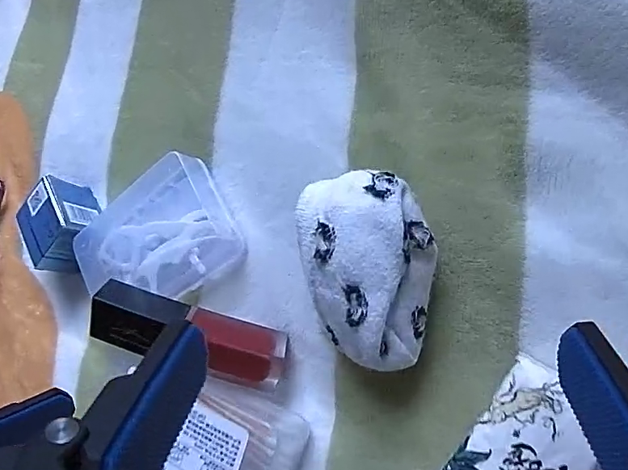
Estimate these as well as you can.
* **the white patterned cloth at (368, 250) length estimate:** 70 millimetres
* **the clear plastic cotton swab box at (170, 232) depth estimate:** 216 millimetres
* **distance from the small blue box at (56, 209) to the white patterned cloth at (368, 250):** 167 millimetres
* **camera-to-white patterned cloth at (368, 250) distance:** 156 millimetres
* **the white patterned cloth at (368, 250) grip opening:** 45 millimetres
